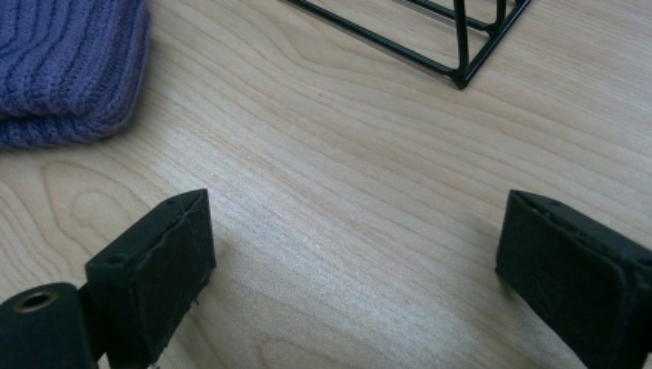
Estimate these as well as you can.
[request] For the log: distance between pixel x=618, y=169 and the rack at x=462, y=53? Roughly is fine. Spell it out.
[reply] sixty-six millimetres
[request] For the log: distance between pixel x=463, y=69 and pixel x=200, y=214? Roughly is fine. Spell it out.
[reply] one hundred eight millimetres
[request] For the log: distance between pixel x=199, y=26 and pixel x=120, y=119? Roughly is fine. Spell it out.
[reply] sixty millimetres
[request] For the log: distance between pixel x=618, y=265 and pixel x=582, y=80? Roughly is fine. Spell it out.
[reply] one hundred six millimetres
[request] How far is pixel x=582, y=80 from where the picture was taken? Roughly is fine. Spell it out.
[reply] one hundred thirty-one millimetres
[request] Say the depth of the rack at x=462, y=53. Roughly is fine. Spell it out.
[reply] one hundred twenty-three millimetres
